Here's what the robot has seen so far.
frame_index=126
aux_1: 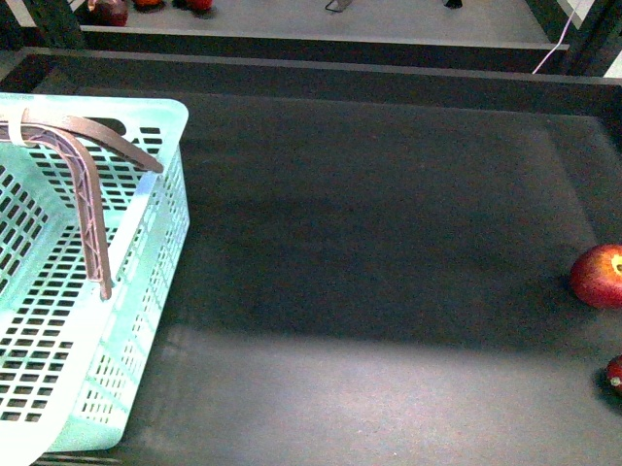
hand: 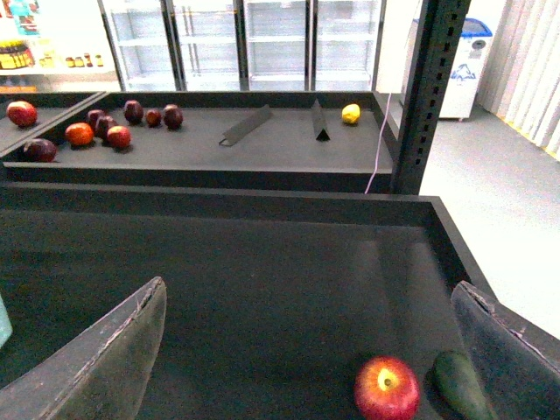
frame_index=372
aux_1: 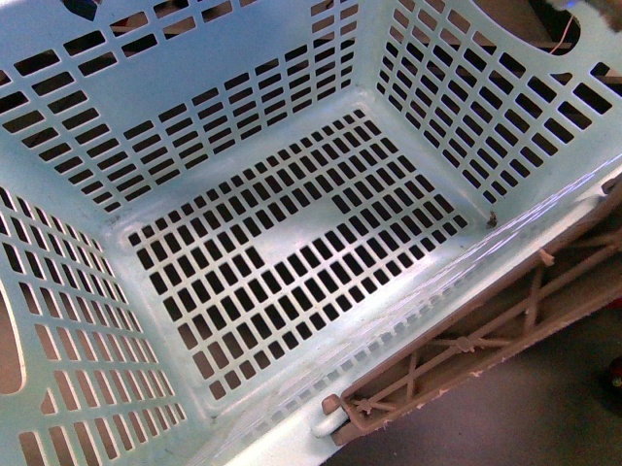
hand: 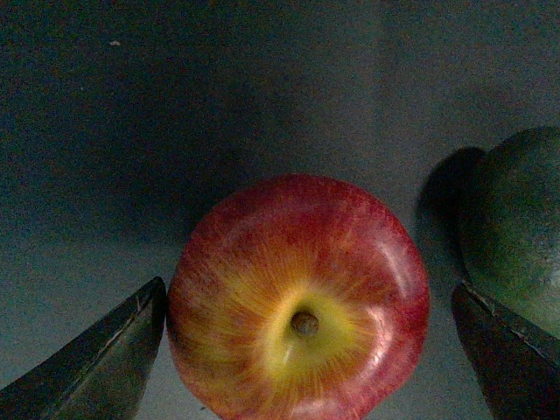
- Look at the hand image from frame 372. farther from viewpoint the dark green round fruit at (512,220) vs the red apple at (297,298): The dark green round fruit
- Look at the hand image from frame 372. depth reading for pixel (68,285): 141 mm
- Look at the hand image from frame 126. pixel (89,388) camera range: 66 mm
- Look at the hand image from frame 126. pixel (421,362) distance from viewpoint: 507 mm
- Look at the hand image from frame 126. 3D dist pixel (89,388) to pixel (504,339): 89 mm
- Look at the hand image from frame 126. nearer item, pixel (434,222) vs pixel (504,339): Pixel (504,339)
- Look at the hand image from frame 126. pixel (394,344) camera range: 538 mm
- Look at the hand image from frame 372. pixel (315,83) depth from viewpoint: 156 mm
